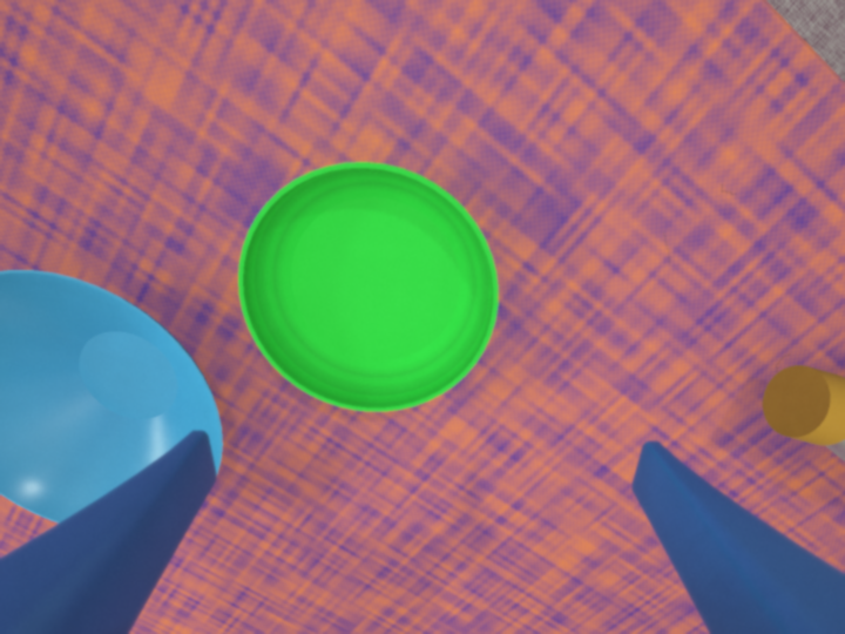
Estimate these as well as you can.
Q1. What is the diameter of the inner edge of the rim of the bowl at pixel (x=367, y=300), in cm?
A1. roughly 9.8 centimeters

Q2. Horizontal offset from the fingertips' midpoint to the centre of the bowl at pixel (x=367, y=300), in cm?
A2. roughly 3.1 centimeters

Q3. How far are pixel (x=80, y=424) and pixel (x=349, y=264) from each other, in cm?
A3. roughly 16.5 centimeters

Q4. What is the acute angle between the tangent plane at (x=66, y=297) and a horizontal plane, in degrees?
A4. roughly 42 degrees

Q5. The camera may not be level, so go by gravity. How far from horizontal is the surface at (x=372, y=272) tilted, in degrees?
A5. roughly 0 degrees

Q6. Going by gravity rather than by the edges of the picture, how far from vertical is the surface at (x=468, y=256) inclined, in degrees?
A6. roughly 49 degrees

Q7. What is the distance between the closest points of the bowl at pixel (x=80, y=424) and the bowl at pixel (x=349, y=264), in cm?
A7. roughly 2.4 centimeters

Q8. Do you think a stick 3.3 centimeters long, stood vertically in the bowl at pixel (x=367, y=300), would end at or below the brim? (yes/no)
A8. no

